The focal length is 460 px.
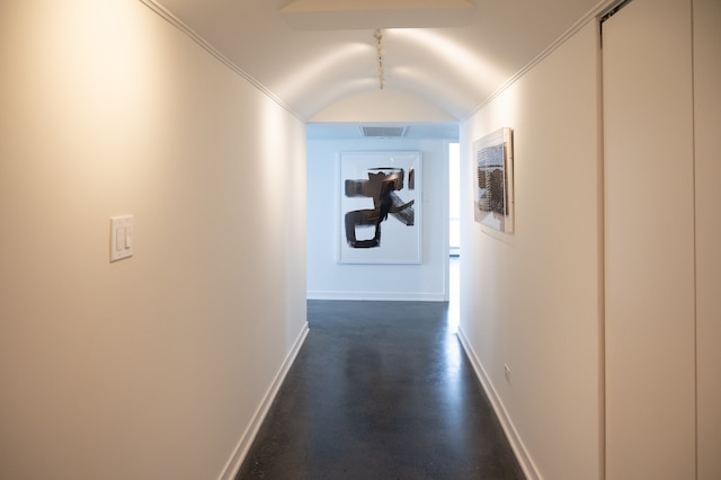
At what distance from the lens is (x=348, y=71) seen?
3570mm

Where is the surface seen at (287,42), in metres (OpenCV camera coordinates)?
(-0.38, -1.04, 2.42)

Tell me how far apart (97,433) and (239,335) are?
131 cm

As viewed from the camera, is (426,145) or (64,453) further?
(426,145)

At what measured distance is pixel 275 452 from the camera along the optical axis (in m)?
2.66

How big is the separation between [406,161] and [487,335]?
3.38 meters

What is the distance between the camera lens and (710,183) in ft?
3.61

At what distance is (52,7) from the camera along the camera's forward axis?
1.09m

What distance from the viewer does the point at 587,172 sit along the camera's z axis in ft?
5.55

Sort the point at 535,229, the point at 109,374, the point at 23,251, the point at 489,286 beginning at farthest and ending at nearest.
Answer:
the point at 489,286, the point at 535,229, the point at 109,374, the point at 23,251

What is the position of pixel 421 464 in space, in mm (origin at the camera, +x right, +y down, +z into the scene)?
(338, 1236, 2537)

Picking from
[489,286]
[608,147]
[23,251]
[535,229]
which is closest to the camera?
[23,251]

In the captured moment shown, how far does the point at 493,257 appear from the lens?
328 cm

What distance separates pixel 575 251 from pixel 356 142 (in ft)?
16.1

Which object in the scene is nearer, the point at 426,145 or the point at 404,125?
the point at 404,125

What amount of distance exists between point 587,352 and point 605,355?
0.38 feet

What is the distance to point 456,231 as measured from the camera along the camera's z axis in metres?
11.4

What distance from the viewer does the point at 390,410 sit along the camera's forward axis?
3186 millimetres

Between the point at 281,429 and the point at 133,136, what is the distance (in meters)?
2.12

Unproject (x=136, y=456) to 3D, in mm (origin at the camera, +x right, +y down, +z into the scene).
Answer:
(-704, 683, 1452)

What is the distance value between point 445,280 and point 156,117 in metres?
5.30

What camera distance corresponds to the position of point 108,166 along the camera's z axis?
52.1 inches

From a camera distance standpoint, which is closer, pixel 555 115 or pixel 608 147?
pixel 608 147
